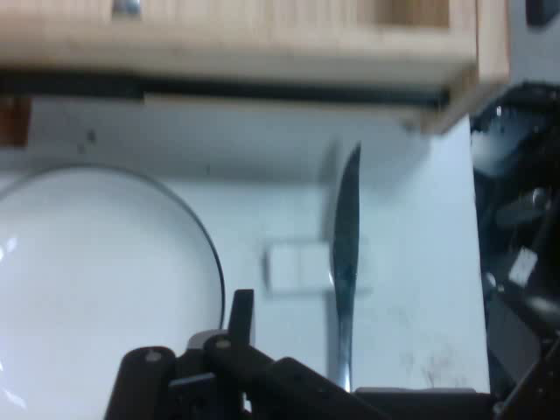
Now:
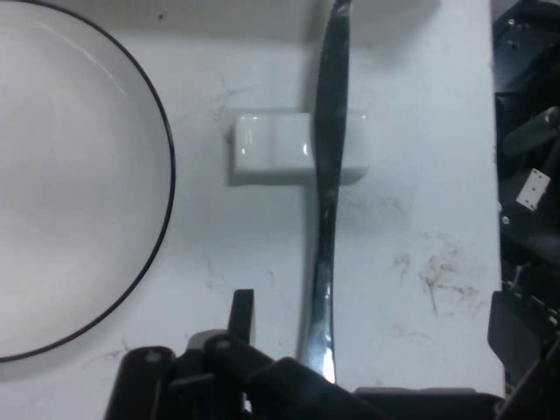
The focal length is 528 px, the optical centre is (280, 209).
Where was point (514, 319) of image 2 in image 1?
on the gripper
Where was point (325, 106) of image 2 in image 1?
[340, 237]
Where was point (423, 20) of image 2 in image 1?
[414, 161]
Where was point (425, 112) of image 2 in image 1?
[420, 235]
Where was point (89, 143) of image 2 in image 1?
[157, 271]
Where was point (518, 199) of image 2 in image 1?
[510, 274]
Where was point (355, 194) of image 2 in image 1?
[367, 304]
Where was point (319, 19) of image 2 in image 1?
[332, 164]
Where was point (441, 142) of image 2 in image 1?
[434, 259]
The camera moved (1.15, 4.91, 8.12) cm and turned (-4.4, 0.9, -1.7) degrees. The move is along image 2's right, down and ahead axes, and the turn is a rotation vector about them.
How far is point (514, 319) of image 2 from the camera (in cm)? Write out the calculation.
Match in image 1: it moves with the camera, so can't triangulate
Estimated depth ≈ 15.2 cm
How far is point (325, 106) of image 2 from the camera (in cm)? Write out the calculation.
Match in image 1: (340, 237)
Lens distortion: small
Corrected for the turn = (340, 237) rotated by (4.4, -0.9, 1.7) degrees = (331, 198)
Shift in y = 198 - 106 = 92 px
Pixels from centre = 198 - 209 = -11 px
Depth = (focal length * move down - pixels from centre * move ahead) / shift = (528 * 4.91 - (-11) * 8.12) / 92 = (2592.48 - (-89.32)) / 92 = 2681.8 / 92 = 29.2 cm
